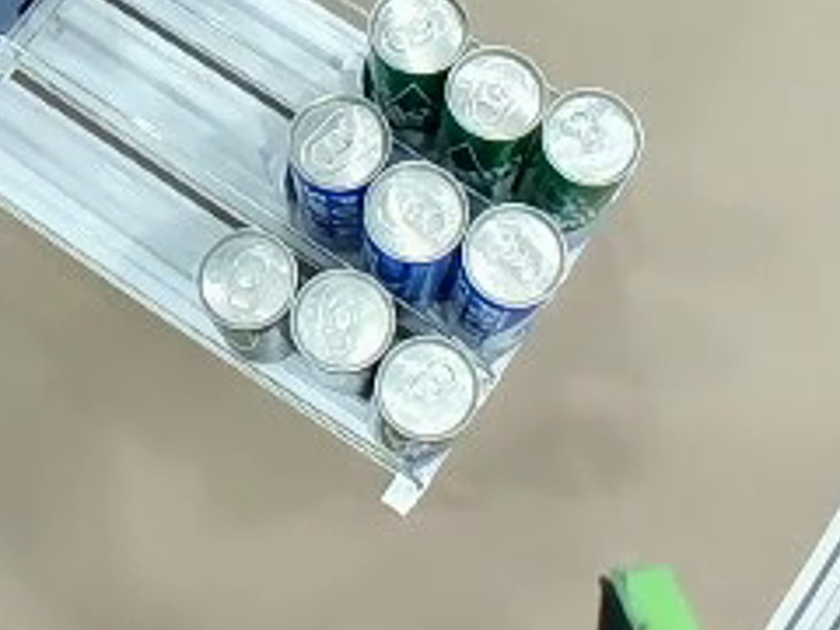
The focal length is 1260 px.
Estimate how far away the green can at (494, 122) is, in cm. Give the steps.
Real size ≈ 4.7 cm
Edge pixels: (446, 110), (538, 133)
Size in the image = sqrt((538 - 446)^2 + (133 - 110)^2) = 95 px
Distance = focal length * real size / size in the image = 1260 * 4.7 / 95 = 62.3 cm
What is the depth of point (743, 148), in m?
0.754
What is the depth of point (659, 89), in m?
0.768
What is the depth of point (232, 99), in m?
0.780
